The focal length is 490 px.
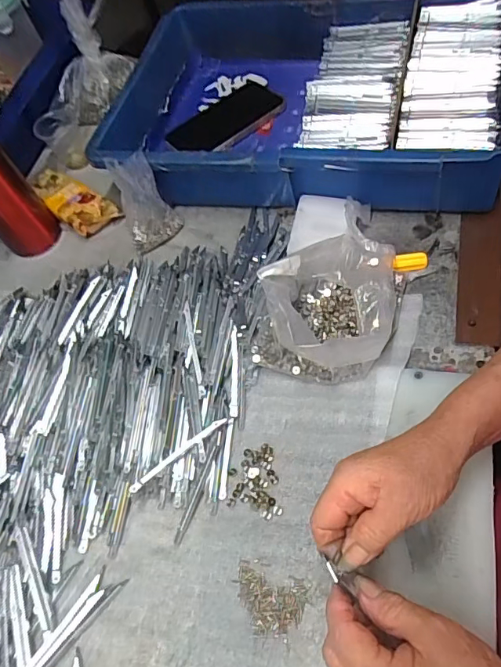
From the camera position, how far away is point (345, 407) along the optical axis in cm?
39.2

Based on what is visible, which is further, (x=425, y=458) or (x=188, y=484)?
(x=188, y=484)

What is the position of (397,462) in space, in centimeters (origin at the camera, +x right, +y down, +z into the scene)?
(8.9, 7.8, 26.7)

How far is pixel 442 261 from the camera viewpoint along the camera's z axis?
45.1 cm

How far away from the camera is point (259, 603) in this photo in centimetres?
32.8

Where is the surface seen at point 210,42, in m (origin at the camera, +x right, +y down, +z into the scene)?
(-0.037, -0.359, 0.682)

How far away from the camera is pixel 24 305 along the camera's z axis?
53.5 cm

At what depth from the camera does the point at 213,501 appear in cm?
37.9

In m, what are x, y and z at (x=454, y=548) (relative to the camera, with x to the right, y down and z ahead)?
(0.144, 0.152, 0.304)

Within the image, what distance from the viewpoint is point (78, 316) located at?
48.7 centimetres

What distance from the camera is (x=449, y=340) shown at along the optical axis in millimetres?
403

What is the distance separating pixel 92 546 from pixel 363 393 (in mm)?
244

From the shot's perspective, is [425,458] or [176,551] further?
[176,551]

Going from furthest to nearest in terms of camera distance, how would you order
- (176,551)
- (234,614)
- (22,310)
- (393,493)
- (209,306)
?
(22,310)
(209,306)
(176,551)
(234,614)
(393,493)

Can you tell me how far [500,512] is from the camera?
1.120 feet

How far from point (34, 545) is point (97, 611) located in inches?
2.82

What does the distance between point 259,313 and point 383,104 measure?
26.1 cm

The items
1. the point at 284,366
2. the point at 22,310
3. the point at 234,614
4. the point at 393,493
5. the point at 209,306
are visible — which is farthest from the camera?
the point at 22,310

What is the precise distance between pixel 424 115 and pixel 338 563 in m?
0.419

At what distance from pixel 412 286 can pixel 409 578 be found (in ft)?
0.849

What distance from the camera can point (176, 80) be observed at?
66.8cm

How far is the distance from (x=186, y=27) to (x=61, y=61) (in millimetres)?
155
